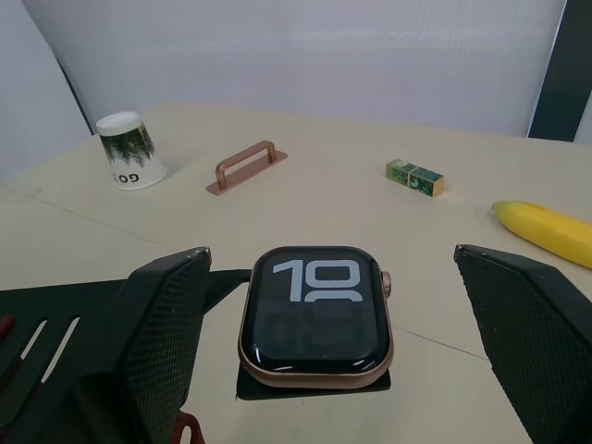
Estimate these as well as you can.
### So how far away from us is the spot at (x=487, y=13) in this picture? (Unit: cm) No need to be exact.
approximately 59 centimetres

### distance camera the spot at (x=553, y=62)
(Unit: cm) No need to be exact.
approximately 57 centimetres

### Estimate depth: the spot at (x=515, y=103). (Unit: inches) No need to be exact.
approximately 25 inches

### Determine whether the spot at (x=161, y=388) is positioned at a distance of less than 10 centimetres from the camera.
yes

